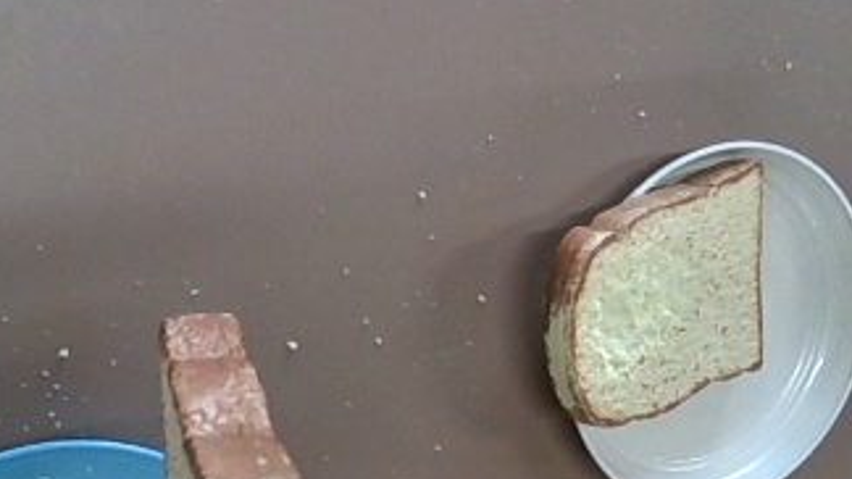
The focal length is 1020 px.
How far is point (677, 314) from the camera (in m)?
0.498
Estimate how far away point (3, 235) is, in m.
0.408
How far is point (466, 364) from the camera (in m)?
0.501
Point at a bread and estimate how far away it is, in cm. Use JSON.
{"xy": [656, 296], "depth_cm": 48.7}
